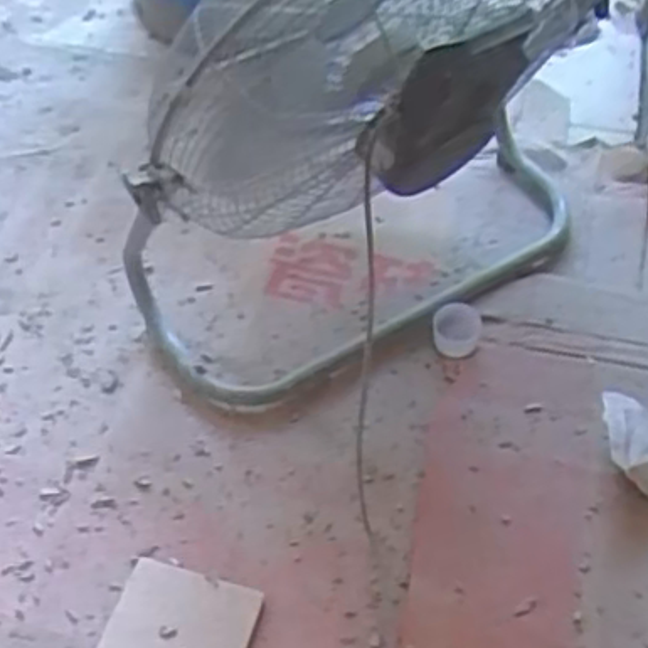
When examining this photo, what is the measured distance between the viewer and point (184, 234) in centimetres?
117.4

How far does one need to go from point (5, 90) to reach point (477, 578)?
0.874 metres

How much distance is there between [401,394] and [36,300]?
1.399ft

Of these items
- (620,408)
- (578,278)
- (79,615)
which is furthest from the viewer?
(578,278)

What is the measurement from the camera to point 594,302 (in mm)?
1159

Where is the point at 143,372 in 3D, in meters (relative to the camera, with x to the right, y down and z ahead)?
(-0.198, 0.055, 1.070)

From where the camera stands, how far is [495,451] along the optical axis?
3.335 feet

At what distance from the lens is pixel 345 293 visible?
1141 mm

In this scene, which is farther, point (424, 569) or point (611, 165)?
point (611, 165)

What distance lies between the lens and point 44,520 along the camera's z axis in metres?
0.953

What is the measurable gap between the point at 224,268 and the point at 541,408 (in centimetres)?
40.5

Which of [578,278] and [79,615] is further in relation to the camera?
[578,278]

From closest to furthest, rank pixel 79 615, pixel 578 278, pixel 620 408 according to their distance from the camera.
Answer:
1. pixel 79 615
2. pixel 620 408
3. pixel 578 278

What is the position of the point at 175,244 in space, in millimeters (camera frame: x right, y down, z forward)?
(-177, -92, 1183)

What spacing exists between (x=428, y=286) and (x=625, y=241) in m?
0.262

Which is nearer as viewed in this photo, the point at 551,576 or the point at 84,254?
the point at 551,576

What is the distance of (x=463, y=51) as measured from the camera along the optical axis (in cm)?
81.6

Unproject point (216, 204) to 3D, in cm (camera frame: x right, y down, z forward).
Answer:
(-10.8, -11.6, 99.4)

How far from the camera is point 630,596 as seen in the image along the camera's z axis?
91.9 centimetres

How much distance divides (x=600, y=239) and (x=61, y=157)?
0.690m

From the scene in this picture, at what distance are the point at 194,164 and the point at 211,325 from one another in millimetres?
262

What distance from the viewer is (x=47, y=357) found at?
3.508 feet

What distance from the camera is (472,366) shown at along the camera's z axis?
109.5 centimetres
